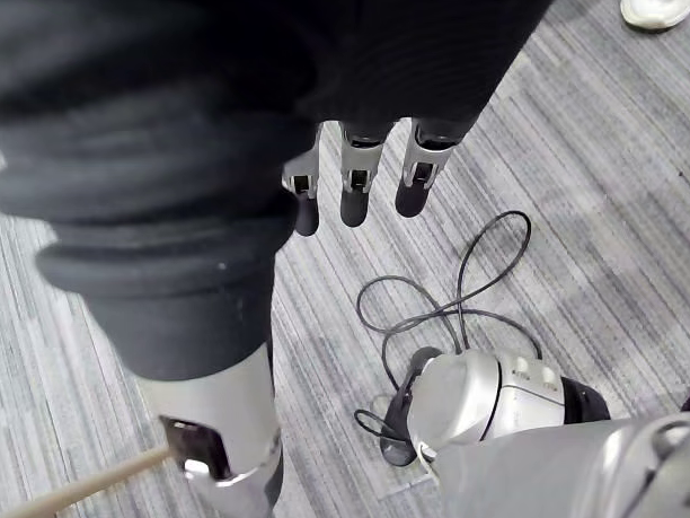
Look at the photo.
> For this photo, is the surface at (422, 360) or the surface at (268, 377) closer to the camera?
The surface at (268, 377).
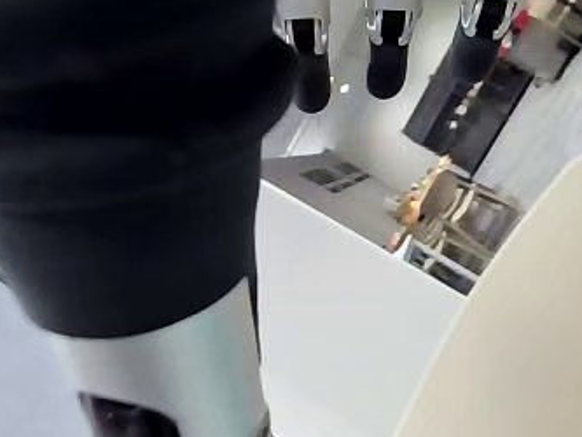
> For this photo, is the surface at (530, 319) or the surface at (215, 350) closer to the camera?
The surface at (215, 350).
